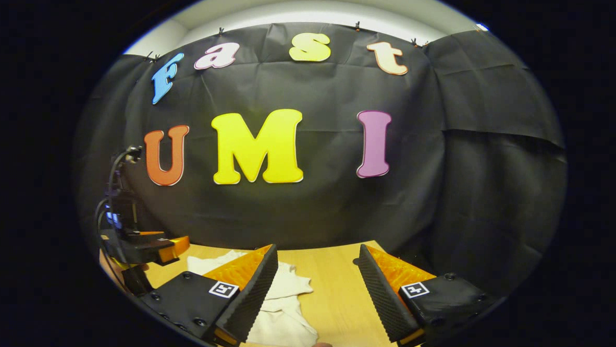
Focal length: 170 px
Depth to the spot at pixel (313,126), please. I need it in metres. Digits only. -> 0.643
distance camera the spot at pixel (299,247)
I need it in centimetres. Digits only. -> 71.9
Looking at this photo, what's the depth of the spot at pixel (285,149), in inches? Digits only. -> 25.0
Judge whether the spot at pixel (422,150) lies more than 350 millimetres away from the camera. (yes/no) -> Yes
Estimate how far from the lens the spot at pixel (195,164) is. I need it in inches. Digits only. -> 23.7
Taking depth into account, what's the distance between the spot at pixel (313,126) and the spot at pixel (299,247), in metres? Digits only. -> 0.620
